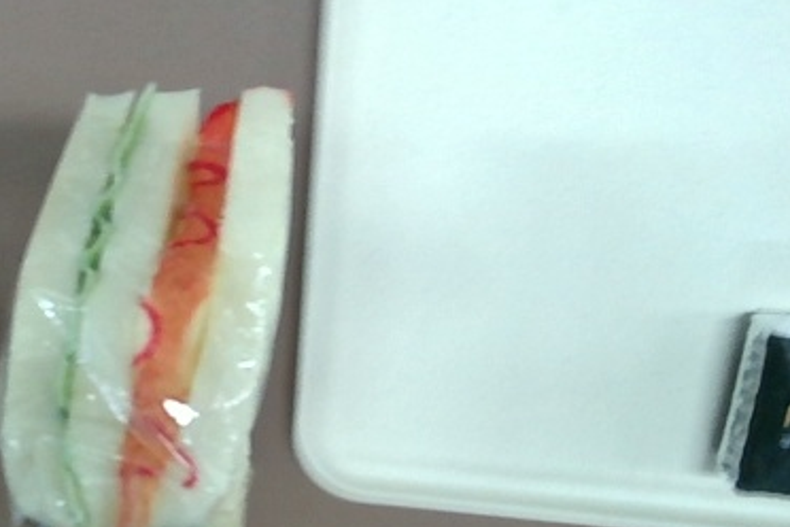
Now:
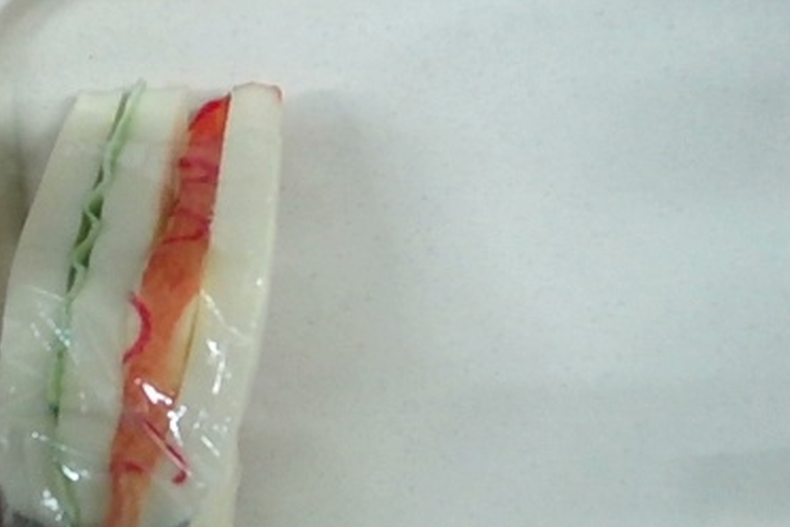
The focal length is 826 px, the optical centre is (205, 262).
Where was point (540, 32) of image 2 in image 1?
out of view
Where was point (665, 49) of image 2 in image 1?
out of view
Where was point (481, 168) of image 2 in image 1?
[641, 39]
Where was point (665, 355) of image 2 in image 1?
[742, 171]
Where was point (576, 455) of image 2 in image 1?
[674, 233]
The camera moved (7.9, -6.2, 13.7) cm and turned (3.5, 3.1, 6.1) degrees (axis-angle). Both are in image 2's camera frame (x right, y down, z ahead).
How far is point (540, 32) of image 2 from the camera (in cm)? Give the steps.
In image 1: out of view, so can't triangulate
Estimated depth ≈ 19.4 cm
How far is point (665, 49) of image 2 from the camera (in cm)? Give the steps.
In image 1: out of view, so can't triangulate
Estimated depth ≈ 19.3 cm
